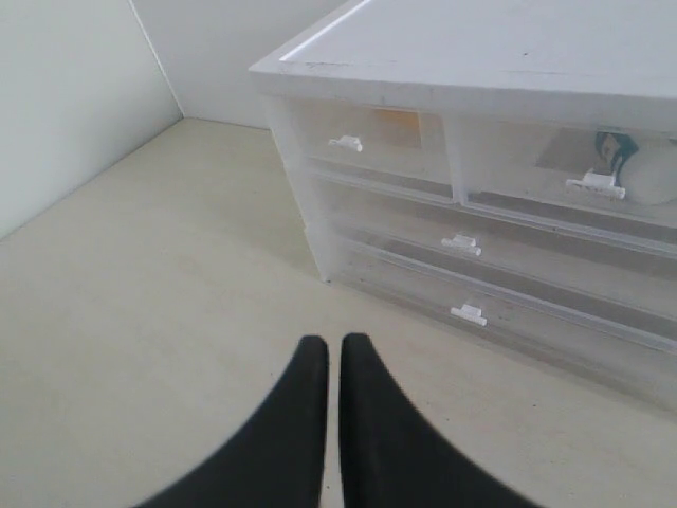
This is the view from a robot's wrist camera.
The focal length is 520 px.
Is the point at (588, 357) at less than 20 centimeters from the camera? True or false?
false
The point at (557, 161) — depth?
Around 31.2 centimeters.
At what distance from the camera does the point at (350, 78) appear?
I'd say 35.7 centimeters.
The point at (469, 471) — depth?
Close to 6.8 centimeters.
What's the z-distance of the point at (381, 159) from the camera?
That's 40.5 centimeters.
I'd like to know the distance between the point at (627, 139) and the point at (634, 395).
21.0 centimeters
